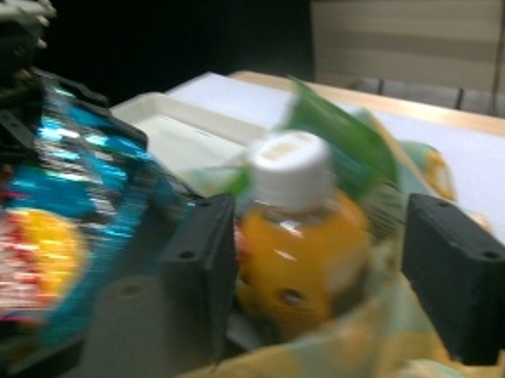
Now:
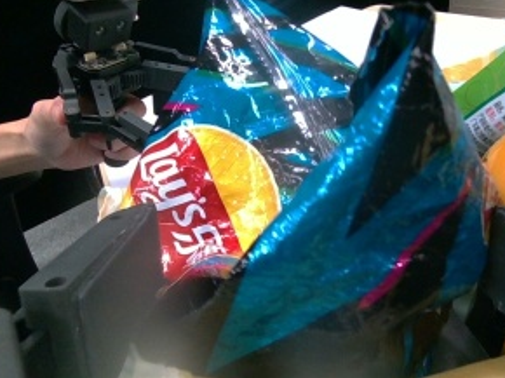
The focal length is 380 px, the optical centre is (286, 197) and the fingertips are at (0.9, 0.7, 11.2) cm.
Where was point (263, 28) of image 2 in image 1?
[82, 136]
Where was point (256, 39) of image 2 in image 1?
[80, 142]
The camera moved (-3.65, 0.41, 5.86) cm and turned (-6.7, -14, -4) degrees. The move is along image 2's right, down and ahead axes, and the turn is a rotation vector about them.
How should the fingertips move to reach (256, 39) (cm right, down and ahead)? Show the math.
In image 1: (80, 142)
Lens distortion: small
Without the rotation = (80, 142) rotated by (6.7, 14, 4) degrees = (190, 92)
Disparity in x = 190 − 256 = -66 px
Pixels from centre = 190 − 286 = -96 px
Depth = (focal length × move right − pixels from centre × move ahead) ÷ disparity = (380 × (-3.65) − (-96) × 5.86) ÷ (-66) = (-1387 − (-562.56)) ÷ (-66) = -824.44 ÷ (-66) = 12.5 cm
Right of the camera = (x − centre x) × depth ÷ focal length = (256 − 286) × 12.5 ÷ 380 = -1.0 cm
Down from the camera = (y − centre y) × depth ÷ focal length = (39 − 197) × 12.5 ÷ 380 = -5.2 cm
From the fingertips = (right, down, depth) − fingertips = (-1.0, -5.2, 12.5) − (0.9, 0.7, 11.2) = (-1.9, -5.9, 1.3) cm
Is that point where the fingertips would close? no
